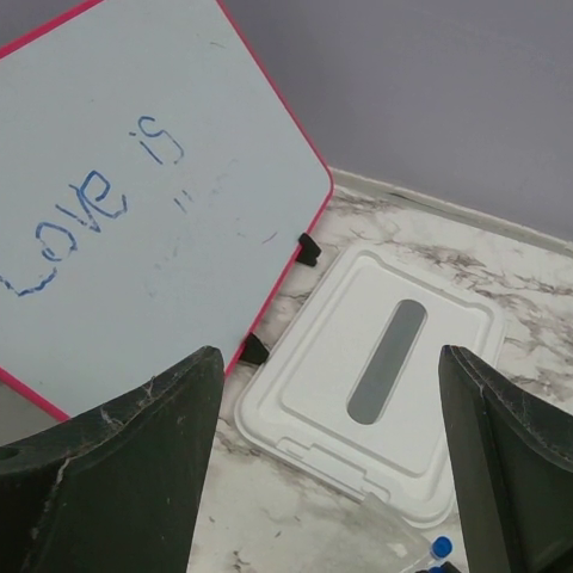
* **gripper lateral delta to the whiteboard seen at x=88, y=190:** 19.8 cm to the left
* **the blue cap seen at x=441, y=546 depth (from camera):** 36.0 cm
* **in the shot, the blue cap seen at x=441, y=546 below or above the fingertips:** below
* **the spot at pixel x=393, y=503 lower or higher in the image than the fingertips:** lower
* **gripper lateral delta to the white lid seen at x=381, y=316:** 3.4 cm to the right
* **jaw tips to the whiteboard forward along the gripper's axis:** 23.4 cm
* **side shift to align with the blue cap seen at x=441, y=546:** 6.5 cm to the right
